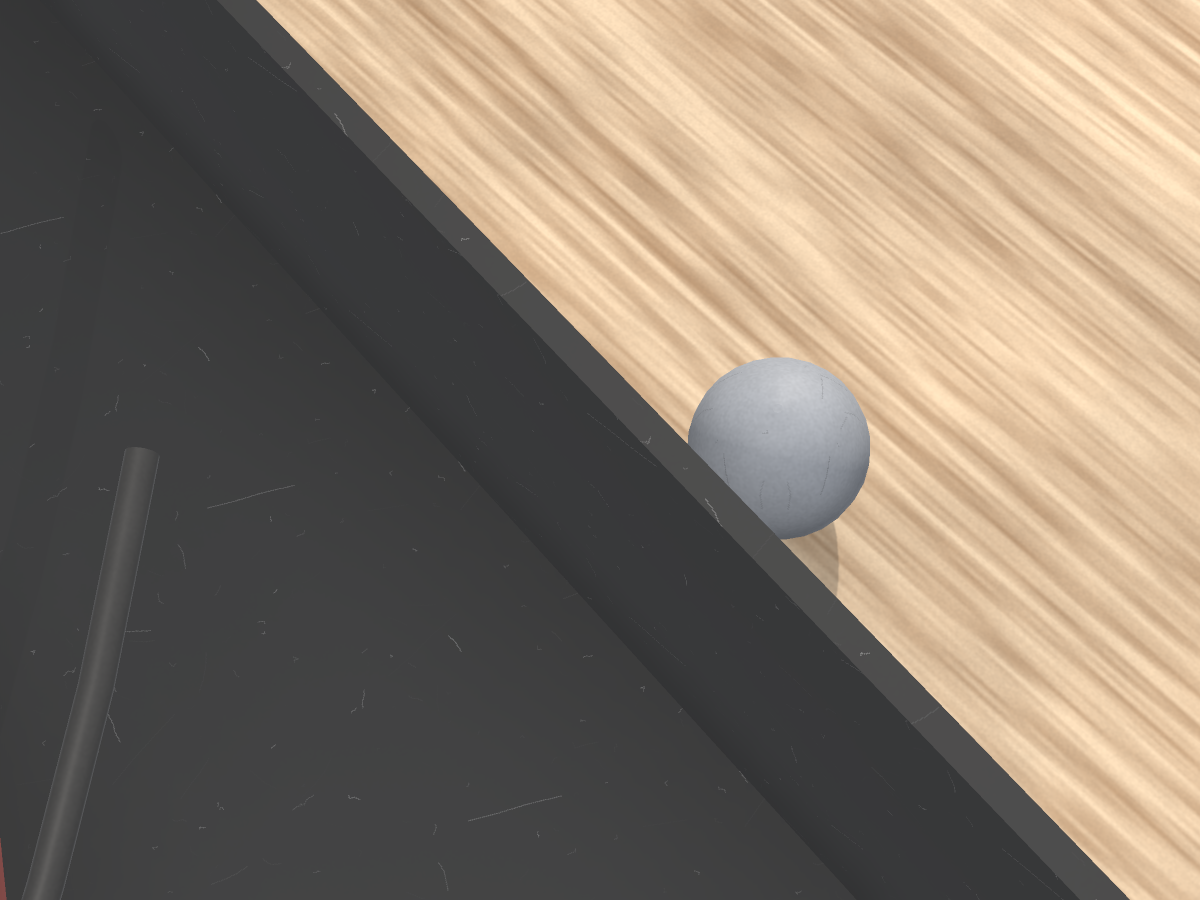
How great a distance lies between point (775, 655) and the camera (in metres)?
0.306

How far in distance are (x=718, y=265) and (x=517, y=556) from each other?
0.247ft

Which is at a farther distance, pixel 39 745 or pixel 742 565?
pixel 39 745

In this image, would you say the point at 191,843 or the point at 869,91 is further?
the point at 869,91

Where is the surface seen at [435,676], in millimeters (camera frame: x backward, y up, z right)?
(-401, -43, -31)

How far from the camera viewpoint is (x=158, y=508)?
1.380ft

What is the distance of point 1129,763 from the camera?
38.6 centimetres

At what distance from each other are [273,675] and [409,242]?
0.113 meters

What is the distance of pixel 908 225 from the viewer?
0.437 metres

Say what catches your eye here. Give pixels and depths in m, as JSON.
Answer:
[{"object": "ball", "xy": [784, 442], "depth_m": 0.382}]

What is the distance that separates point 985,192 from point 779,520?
0.094 metres

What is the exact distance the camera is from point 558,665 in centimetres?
40.0

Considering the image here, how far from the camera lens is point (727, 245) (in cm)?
43.8

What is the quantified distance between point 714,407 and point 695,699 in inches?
2.11

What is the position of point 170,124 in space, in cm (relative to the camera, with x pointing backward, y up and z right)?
(-43.9, 6.7, -8.8)

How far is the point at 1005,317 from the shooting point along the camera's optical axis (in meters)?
0.426

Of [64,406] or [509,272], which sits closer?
[509,272]

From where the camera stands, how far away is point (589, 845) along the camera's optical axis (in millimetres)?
385
